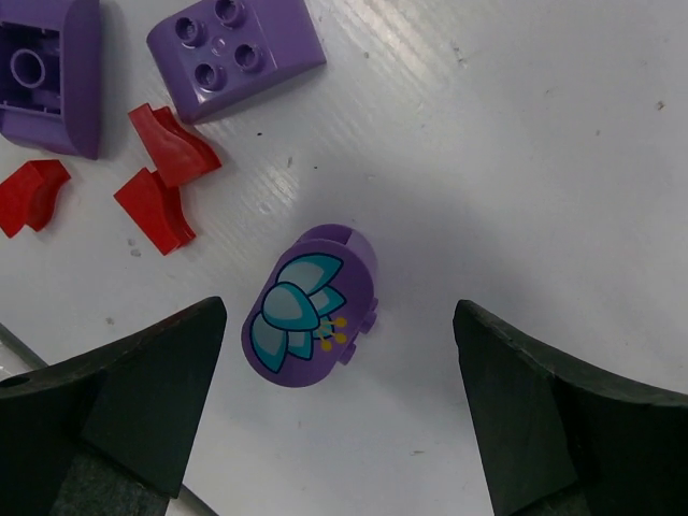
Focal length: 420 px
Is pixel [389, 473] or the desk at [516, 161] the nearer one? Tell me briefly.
The desk at [516, 161] is closer.
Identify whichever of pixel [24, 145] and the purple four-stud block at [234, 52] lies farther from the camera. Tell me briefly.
Pixel [24, 145], by depth.
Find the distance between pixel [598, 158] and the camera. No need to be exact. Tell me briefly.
Maybe 161 millimeters.
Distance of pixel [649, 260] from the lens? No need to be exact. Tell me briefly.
I'd estimate 169 millimeters.
